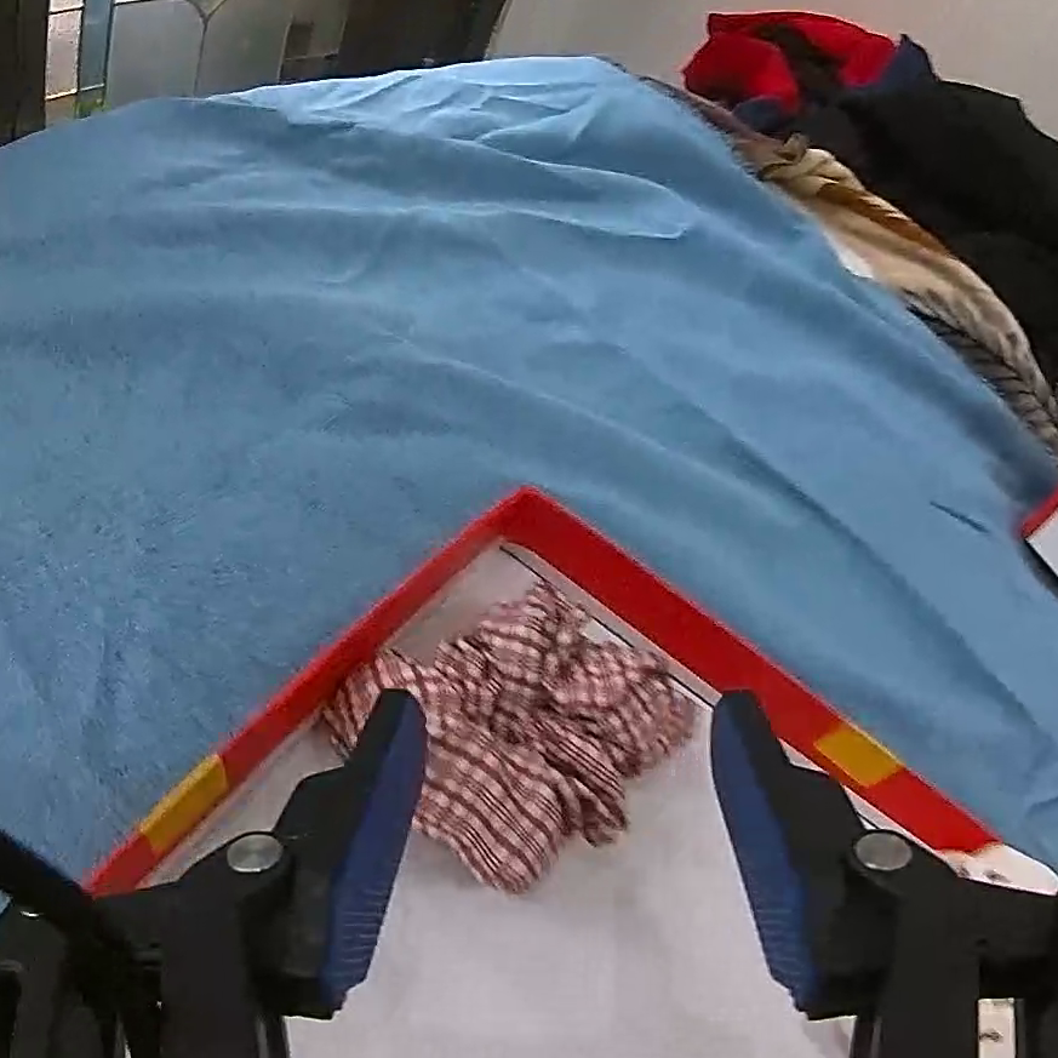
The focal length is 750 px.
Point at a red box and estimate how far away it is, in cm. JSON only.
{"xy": [651, 578], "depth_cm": 22.2}
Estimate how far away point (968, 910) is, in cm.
6.2
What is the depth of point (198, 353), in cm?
24.0
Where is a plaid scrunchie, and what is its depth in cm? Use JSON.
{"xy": [530, 736], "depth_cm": 17.1}
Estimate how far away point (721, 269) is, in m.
0.408
